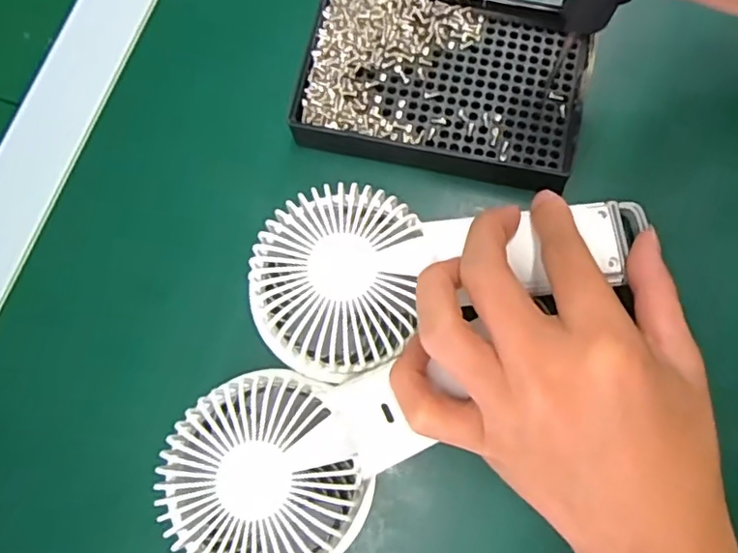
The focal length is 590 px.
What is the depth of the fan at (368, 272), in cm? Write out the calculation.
Edge pixels: (258, 334), (638, 204)
Real size ≈ 18.1 cm
Size in the image = √((638 - 258)² + (334 - 204)²) = 402 px
Distance from the camera = focal length · real size / size in the image = 590 · 18.1 / 402 = 26.6 cm
